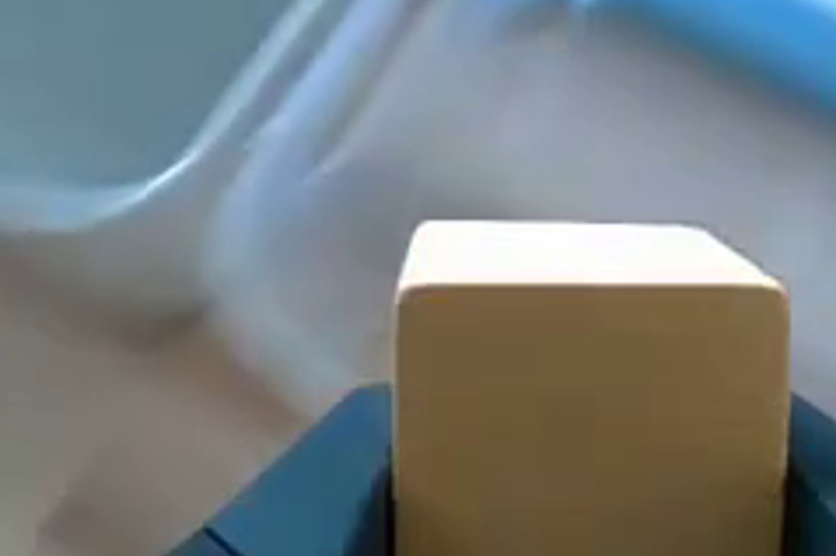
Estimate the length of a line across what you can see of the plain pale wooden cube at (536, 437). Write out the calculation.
True size: about 2.9 cm
Opposite edges: (395, 434), (790, 444)
Size in pixels = sqrt((790 - 395)^2 + (444 - 434)^2) = 395 px
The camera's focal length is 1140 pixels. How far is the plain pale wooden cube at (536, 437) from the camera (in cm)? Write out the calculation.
Depth = focal length * true size / size in pixels = 1140 * 2.9 / 395 = 8.4 cm
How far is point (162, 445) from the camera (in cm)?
25.3
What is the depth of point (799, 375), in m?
0.270
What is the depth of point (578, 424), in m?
0.084
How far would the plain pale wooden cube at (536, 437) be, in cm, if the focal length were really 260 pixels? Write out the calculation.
Depth = focal length * true size / size in pixels = 260 * 2.9 / 395 = 1.9 cm
